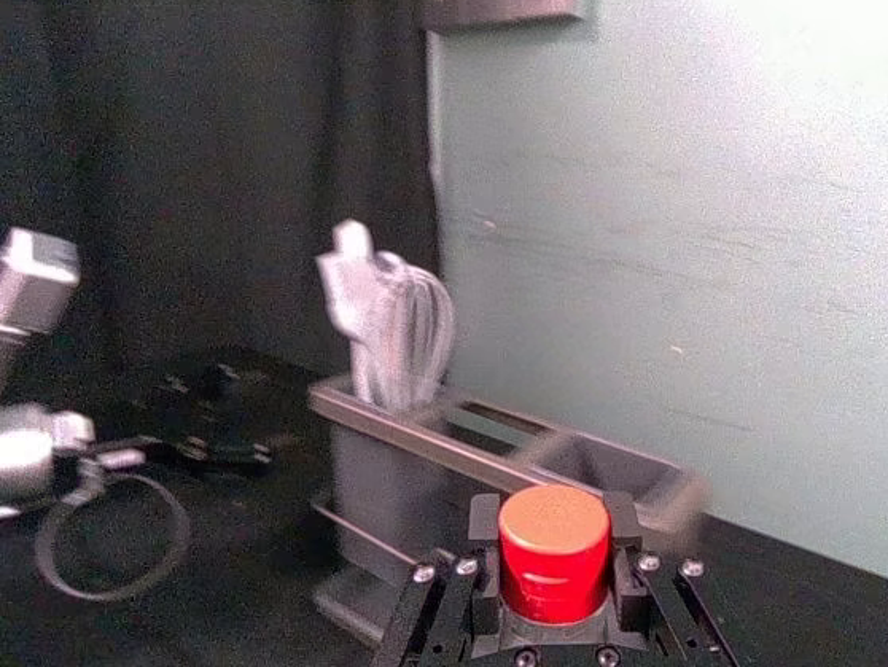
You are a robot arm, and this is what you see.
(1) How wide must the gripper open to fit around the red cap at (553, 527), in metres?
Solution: 0.023 m.
